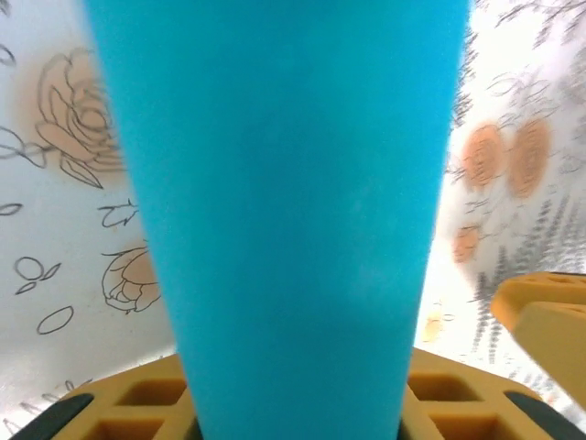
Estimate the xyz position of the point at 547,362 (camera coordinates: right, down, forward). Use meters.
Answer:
(0.085, 0.047, 0.117)

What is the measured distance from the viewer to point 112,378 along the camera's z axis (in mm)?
71

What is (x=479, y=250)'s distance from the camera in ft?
0.57

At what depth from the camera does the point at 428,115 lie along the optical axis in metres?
0.04

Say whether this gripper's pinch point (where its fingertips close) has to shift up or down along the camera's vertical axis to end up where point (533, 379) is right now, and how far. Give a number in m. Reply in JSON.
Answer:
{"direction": "down", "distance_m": 0.079}

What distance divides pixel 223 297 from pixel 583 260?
297 mm

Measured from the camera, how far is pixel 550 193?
0.20 metres

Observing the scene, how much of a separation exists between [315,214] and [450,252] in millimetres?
138

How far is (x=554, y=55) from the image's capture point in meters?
0.17

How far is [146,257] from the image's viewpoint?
9.1cm

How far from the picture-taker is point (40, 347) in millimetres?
83

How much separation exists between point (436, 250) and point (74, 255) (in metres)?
0.13

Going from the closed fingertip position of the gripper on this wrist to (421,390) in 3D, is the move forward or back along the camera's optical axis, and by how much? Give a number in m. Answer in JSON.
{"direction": "back", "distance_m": 0.022}

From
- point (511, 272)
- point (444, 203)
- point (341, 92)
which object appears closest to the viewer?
point (341, 92)

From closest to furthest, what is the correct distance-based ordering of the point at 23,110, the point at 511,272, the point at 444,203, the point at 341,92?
the point at 341,92 → the point at 23,110 → the point at 444,203 → the point at 511,272

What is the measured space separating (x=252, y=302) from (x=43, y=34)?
0.223ft

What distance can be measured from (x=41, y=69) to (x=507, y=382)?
10.8 centimetres

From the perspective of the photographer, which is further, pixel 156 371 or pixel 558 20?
pixel 558 20

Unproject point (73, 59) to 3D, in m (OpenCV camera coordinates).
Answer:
(-0.044, -0.033, 0.073)

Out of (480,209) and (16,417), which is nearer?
(16,417)

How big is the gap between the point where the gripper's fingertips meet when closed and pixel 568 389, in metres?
0.09

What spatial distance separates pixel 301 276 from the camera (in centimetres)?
4.5

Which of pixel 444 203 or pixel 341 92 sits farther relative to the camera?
pixel 444 203

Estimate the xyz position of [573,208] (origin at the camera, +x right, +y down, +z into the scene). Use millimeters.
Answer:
(176, -7, 221)

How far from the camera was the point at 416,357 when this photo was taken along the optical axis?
76 millimetres

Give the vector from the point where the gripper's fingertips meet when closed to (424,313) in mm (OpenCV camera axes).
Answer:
(59, 7, 69)

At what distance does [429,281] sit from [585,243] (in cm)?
16.6
